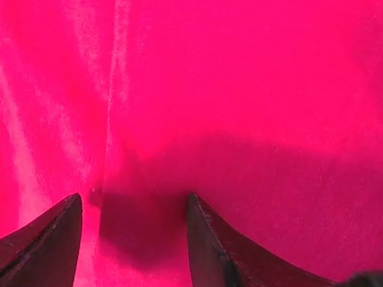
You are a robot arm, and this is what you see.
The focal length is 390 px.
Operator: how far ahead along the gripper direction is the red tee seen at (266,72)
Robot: 22 millimeters
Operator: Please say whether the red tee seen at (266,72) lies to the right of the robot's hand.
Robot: Yes
